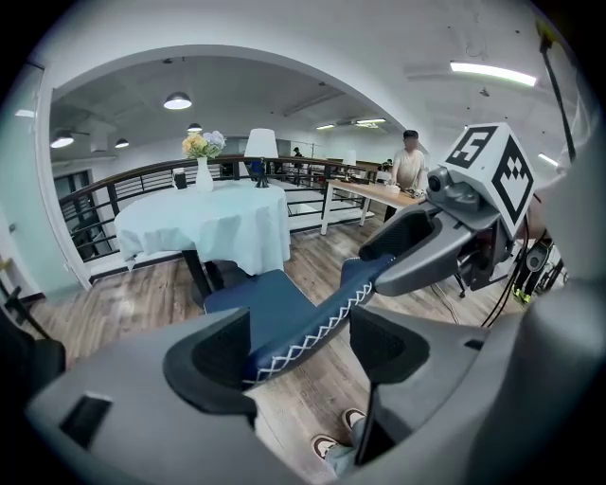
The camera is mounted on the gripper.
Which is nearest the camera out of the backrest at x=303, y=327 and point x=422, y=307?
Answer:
the backrest at x=303, y=327
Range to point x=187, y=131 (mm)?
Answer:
3353 mm
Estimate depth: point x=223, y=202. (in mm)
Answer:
561 mm
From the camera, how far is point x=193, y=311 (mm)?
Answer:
831 mm
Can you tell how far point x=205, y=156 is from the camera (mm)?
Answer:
628 mm
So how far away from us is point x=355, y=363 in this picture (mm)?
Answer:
660 mm
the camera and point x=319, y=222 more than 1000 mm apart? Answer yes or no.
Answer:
yes
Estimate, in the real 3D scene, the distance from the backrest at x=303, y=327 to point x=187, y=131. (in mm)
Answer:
6275 mm
